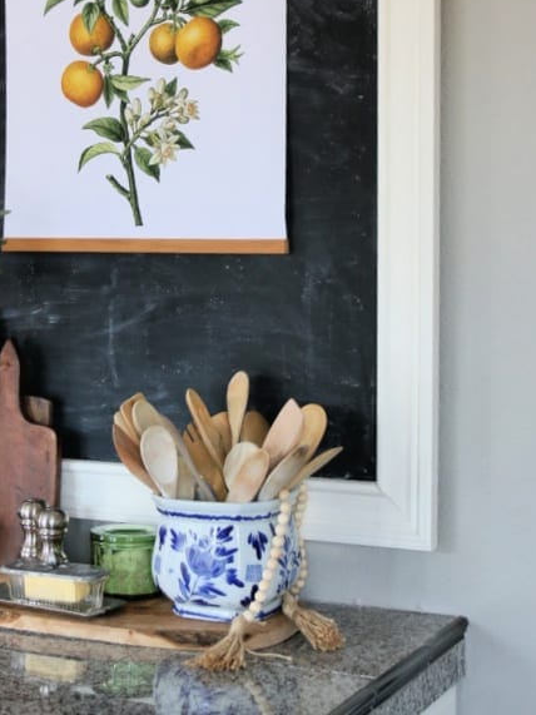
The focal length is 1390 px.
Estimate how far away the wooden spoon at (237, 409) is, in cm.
162.4
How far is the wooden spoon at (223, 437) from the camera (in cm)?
162.5
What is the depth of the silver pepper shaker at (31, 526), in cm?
165.1
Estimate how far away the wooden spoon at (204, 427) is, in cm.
159.4
